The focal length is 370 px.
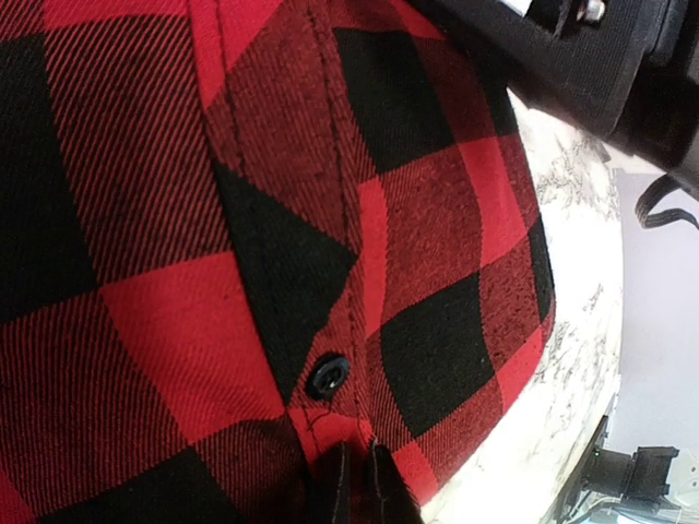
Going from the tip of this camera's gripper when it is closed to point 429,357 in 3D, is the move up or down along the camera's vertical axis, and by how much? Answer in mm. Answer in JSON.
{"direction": "up", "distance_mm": 28}

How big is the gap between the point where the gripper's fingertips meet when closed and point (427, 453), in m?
0.025

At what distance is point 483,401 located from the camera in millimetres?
119

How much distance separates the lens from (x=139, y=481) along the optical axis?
54 millimetres

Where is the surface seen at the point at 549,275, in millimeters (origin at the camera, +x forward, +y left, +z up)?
(152, -88, -3)

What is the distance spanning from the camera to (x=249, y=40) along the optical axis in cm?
6.0

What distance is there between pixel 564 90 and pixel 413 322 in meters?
0.069

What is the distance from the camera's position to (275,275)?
0.228 feet

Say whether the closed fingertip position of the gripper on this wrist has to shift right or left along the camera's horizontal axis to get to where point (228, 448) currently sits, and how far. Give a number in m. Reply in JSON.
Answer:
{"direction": "left", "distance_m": 0.028}

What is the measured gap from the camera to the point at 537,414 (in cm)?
23.6

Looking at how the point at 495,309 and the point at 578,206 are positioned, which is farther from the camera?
the point at 578,206

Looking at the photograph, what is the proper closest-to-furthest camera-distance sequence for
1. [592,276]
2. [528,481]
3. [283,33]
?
[283,33], [528,481], [592,276]

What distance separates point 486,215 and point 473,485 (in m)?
0.157

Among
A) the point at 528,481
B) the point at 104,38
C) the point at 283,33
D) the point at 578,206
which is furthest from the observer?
the point at 578,206

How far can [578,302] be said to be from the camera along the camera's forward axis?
28.7 cm

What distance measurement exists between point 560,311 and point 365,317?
0.229 metres

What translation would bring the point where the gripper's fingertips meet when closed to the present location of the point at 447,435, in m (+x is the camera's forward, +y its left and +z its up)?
(0.016, -0.029, -0.001)

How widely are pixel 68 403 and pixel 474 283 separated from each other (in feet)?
0.363

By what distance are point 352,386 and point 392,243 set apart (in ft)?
0.120

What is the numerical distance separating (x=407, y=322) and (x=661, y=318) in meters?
0.613

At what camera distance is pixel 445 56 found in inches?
4.15

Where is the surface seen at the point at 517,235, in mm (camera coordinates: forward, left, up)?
(130, -61, 13)

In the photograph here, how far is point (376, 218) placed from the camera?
86 mm

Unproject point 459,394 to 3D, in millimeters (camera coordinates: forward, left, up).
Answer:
(111, -33, -40)

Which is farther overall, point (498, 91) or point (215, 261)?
point (498, 91)

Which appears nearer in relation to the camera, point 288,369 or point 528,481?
point 288,369

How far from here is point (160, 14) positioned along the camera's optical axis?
47 millimetres
